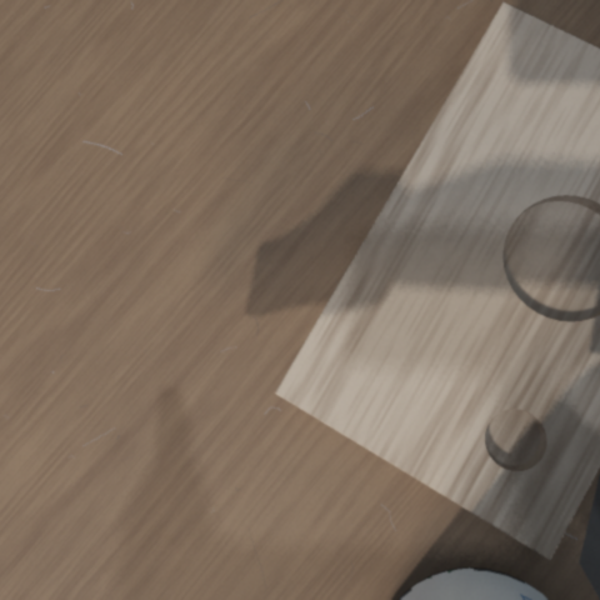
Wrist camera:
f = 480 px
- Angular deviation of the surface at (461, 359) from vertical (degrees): 90
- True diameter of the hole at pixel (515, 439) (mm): 19
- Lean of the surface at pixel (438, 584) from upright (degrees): 0
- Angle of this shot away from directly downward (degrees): 11
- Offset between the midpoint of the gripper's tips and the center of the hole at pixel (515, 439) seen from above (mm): 61
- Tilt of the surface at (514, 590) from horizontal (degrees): 90
